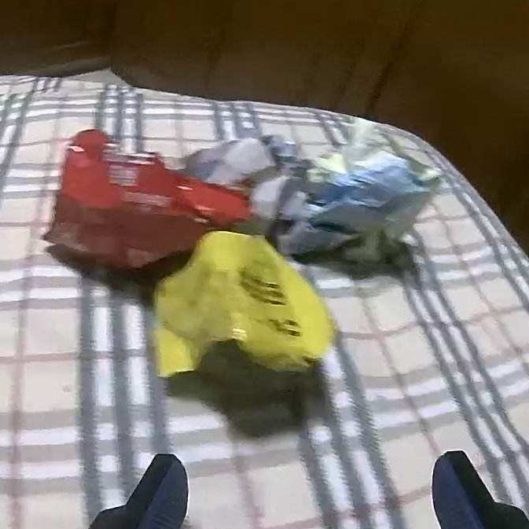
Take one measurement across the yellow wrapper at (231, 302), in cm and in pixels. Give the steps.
Real size: about 6.1 cm
Opposite edges: (156, 306), (320, 298)
Size in pixels = sqrt((320 - 156)^2 + (306 - 298)^2) = 164 px
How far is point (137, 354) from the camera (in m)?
0.178
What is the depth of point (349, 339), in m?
0.216
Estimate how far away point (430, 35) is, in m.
0.675
